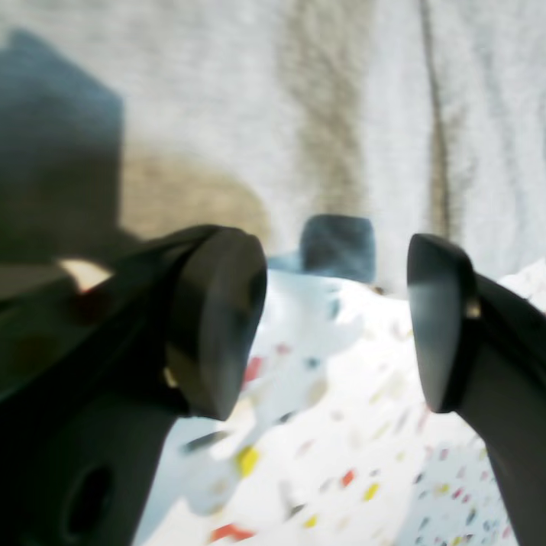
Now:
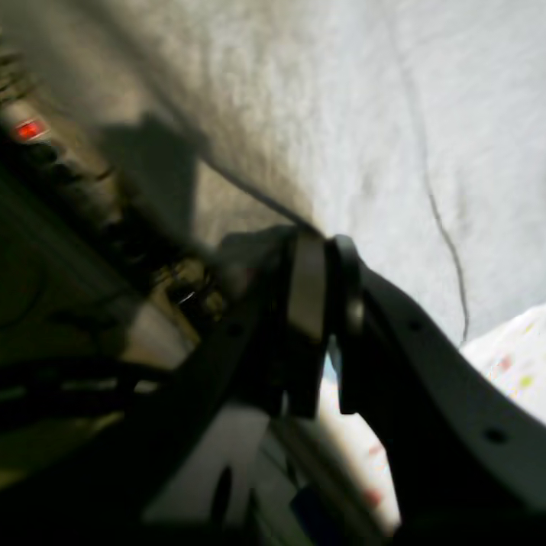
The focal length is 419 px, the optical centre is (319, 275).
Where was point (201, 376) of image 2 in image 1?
on the gripper
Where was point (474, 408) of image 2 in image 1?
on the gripper
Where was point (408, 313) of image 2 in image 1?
on the gripper
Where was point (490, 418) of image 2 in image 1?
on the gripper
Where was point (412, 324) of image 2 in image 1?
on the gripper
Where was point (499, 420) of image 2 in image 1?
on the gripper
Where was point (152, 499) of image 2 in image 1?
on the gripper
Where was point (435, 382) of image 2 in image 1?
on the gripper
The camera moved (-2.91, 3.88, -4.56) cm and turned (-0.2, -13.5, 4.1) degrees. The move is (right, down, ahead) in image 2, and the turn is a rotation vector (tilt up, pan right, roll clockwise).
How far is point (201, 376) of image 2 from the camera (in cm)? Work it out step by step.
In image 1: it moves with the camera, so can't triangulate
Depth ≈ 7.0 cm
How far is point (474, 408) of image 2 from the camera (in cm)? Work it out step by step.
In image 1: it moves with the camera, so can't triangulate
Depth ≈ 6.2 cm
